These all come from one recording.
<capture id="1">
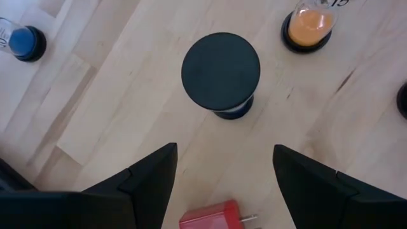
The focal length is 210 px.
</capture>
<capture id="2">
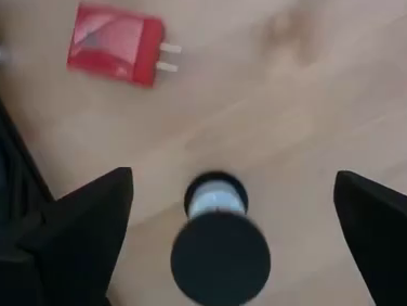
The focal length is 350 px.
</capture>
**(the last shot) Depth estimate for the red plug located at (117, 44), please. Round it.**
23 centimeters

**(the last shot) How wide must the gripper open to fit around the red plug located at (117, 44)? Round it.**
6 centimeters

